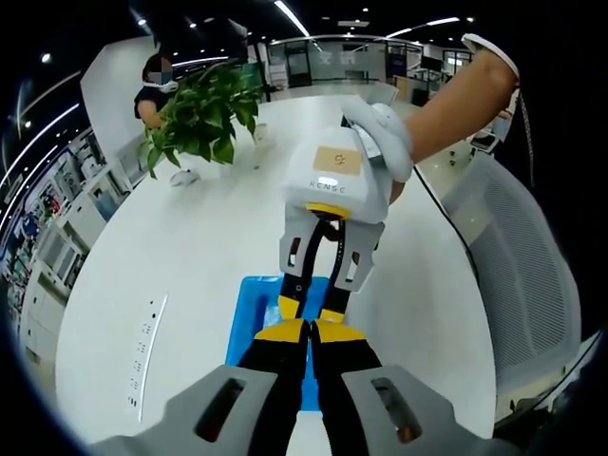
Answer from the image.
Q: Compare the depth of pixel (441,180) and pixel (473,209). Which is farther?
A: Pixel (441,180)
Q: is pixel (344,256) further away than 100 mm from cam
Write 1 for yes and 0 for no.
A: 1
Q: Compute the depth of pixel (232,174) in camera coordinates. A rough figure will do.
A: 580 mm
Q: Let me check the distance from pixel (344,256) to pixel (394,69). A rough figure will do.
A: 6588 mm
